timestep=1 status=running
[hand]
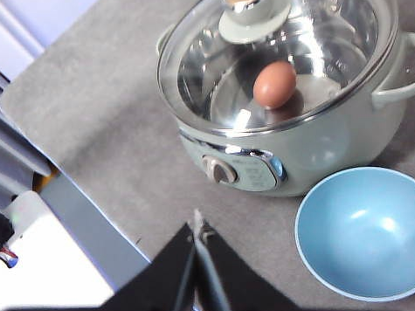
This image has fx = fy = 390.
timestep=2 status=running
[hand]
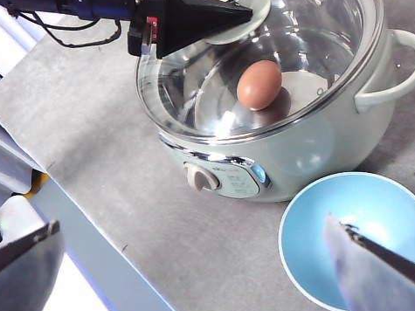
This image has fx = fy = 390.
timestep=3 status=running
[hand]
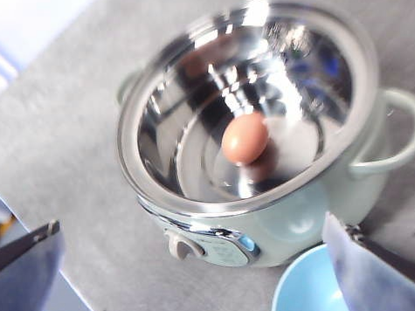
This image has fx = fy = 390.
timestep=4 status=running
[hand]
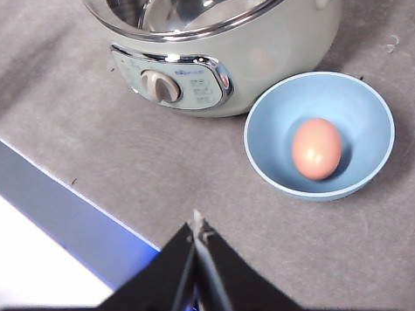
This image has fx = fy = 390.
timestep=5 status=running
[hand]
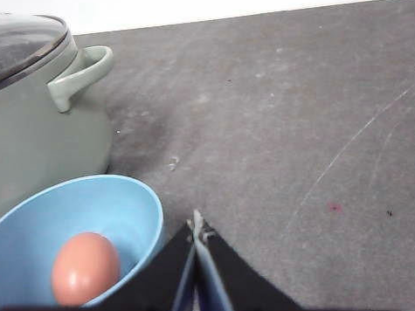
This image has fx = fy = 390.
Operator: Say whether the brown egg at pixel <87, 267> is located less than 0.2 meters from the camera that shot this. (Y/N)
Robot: N
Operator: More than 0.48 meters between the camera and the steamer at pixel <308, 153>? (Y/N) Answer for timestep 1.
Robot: N
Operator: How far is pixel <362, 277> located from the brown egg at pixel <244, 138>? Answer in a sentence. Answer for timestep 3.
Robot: The straight-line distance between pixel <362, 277> and the brown egg at pixel <244, 138> is 0.274 meters.
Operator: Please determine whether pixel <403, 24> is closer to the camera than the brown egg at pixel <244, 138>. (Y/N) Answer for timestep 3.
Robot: N
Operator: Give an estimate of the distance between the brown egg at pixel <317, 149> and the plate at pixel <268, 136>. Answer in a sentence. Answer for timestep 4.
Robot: The real-world distance between the brown egg at pixel <317, 149> and the plate at pixel <268, 136> is approximately 0.049 meters.
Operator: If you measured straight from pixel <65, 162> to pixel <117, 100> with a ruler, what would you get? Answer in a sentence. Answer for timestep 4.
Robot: From pixel <65, 162> to pixel <117, 100> it is 0.097 meters.
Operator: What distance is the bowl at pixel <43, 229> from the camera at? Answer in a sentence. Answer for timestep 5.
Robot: The bowl at pixel <43, 229> lies at roughly 0.281 meters from the camera.
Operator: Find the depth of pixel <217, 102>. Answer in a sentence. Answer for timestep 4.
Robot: The distance between the lens and pixel <217, 102> is 0.364 meters.
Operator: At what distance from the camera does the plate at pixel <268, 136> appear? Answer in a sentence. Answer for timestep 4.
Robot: The depth of the plate at pixel <268, 136> is 0.371 meters.
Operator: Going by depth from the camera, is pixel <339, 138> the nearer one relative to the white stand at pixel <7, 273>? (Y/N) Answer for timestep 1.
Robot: Y
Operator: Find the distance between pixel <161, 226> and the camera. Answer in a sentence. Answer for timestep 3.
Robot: The distance from the camera to pixel <161, 226> comes out to 0.345 meters.
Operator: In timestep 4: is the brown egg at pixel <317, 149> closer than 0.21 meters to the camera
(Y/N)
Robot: N
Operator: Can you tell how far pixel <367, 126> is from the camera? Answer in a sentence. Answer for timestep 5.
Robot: Measured from the camera, pixel <367, 126> is 0.378 meters away.
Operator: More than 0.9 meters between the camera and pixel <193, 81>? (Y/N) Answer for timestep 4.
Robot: N
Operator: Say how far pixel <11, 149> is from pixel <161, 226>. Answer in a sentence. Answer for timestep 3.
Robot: Going straight from pixel <11, 149> to pixel <161, 226> covers 0.446 meters.
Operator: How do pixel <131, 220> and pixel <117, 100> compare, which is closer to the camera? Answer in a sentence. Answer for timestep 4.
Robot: The nearer to the camera, of pixel <131, 220> and pixel <117, 100>, is pixel <131, 220>.
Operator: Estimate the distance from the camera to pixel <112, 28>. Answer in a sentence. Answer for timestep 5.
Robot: The camera sees pixel <112, 28> at a depth of 0.817 meters.
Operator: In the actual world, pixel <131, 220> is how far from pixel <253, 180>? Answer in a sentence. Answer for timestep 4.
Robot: A string stretched from pixel <131, 220> to pixel <253, 180> would measure 0.130 meters.
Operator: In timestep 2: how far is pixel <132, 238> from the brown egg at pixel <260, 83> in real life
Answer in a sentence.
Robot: Going straight from the brown egg at pixel <260, 83> to pixel <132, 238> covers 0.238 meters.
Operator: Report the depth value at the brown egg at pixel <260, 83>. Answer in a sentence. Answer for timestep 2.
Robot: From the look of it, the brown egg at pixel <260, 83> is 0.405 meters from the camera.
